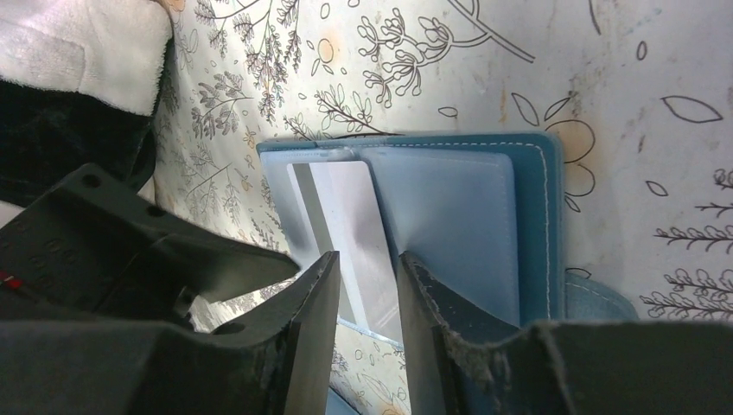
Ranking the surface at (57, 329) and the surface at (263, 309) by distance from the camera, which comes out farther? Reply in plain English.
In terms of distance to the camera, between the surface at (57, 329) and the surface at (263, 309) the larger belongs to the surface at (263, 309).
What's the z-distance of the surface at (493, 258) from the camera? Reply in plain English.
Measured from the camera, the surface at (493, 258) is 4.5 inches away.
The surface at (66, 110) is how far from the camera? Reply in plain English.
The scene depth at the surface at (66, 110) is 9.9 inches.
What's the 3D distance the surface at (226, 233) to the surface at (66, 110)? Reply in plain English.
The distance of the surface at (226, 233) from the surface at (66, 110) is about 5.5 inches.
What's the spatial distance between the surface at (57, 329) and the surface at (263, 309)? Reply in plain English.
In the real scene, the surface at (57, 329) and the surface at (263, 309) are separated by 2.2 inches, point to point.
